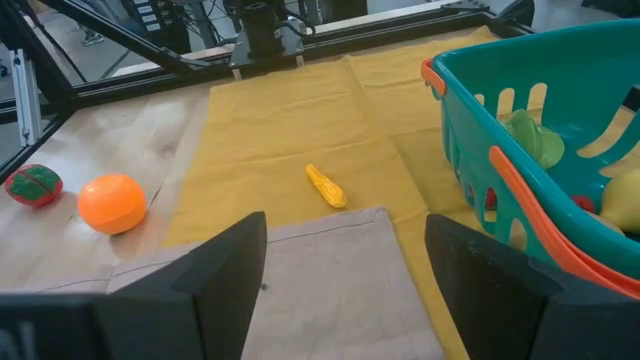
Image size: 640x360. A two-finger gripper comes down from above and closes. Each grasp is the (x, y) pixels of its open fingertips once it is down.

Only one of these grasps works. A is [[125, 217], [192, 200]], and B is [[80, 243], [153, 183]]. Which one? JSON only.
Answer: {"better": "B", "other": "finger_hits_object"}

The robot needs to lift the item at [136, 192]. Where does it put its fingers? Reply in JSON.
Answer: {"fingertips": [[79, 237], [155, 187]]}

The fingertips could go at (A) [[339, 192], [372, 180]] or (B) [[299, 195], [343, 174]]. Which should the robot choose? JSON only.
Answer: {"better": "B", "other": "finger_hits_object"}

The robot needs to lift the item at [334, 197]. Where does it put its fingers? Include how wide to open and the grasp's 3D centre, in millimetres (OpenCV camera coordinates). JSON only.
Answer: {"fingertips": [[306, 195], [340, 178]], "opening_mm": 35, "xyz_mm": [5, 8, 295]}

